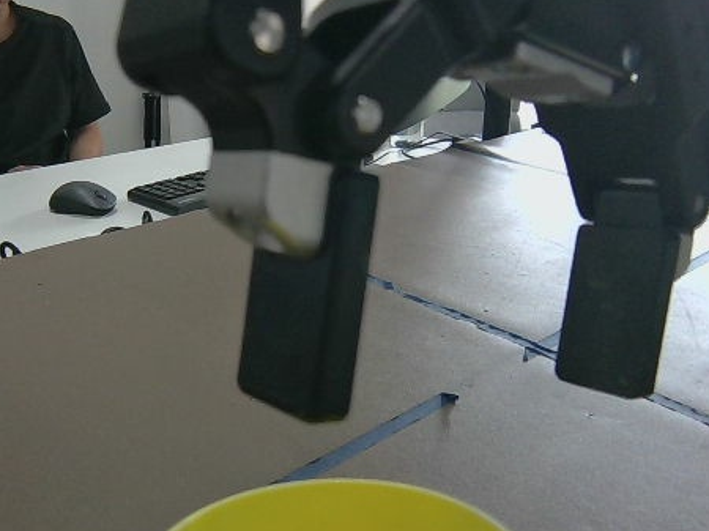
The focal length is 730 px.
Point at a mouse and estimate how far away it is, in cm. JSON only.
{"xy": [79, 196], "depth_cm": 108.9}
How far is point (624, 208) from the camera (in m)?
0.173
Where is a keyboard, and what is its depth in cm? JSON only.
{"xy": [180, 194], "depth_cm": 110.9}
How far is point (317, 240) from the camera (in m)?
0.126
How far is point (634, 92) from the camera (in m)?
0.149
